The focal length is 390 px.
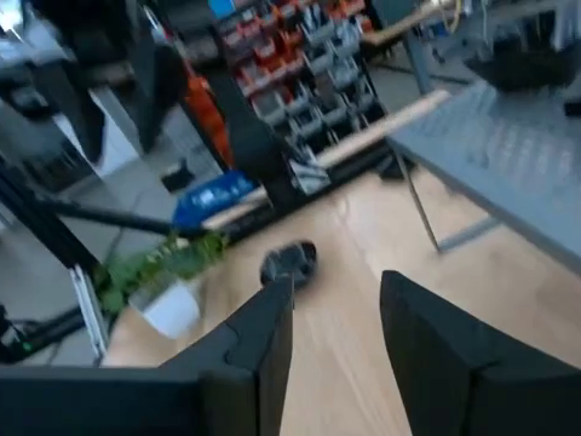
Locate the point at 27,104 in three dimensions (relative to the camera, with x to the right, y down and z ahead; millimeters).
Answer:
(-213, -92, 317)

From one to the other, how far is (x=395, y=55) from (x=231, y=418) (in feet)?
14.417

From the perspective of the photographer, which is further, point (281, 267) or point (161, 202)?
point (161, 202)

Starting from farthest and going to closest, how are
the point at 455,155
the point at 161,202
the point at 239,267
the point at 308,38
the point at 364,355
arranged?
the point at 161,202, the point at 308,38, the point at 239,267, the point at 364,355, the point at 455,155

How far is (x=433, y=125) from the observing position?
1.112 ft

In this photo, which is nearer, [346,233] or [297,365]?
[297,365]

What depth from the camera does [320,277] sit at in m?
0.505

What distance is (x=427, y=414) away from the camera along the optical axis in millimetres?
76

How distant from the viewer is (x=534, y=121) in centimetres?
26.8

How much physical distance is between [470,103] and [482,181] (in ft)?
0.419

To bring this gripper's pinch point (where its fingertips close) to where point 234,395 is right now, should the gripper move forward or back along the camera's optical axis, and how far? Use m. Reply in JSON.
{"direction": "back", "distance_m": 0.062}

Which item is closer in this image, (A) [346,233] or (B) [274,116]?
(A) [346,233]

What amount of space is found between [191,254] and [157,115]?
0.290m

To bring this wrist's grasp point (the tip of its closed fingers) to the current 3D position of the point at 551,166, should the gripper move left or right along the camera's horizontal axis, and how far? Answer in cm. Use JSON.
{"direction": "right", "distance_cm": 13.9}

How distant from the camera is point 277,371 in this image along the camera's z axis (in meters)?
0.076

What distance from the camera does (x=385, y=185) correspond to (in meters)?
0.614

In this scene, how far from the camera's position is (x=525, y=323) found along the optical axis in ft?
1.044

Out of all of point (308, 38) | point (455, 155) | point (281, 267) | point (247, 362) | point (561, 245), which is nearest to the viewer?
point (247, 362)

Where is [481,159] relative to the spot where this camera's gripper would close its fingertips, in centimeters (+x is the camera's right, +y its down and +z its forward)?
(11.7, -5.9, 15.4)

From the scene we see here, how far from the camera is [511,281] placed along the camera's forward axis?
1.175 feet

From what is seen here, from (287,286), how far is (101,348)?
0.626 m

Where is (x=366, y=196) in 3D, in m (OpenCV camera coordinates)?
(0.119, -0.033, 0.615)

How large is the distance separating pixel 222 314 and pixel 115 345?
203mm

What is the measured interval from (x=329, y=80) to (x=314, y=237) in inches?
69.15

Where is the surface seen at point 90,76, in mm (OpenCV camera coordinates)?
(-160, -112, 313)

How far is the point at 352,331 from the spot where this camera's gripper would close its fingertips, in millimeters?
315

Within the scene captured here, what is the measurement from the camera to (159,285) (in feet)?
1.762
